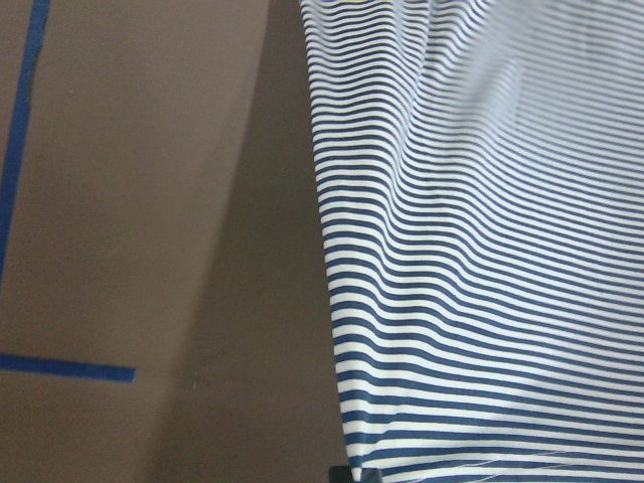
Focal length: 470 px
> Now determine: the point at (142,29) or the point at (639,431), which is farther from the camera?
point at (142,29)
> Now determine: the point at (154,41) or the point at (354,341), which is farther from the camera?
point at (154,41)
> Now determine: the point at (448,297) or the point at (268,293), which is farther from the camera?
point at (268,293)
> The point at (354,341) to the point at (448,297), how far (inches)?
2.8
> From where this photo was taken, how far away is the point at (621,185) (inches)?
12.4
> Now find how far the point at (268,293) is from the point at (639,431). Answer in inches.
8.7
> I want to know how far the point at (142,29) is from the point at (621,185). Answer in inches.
13.1
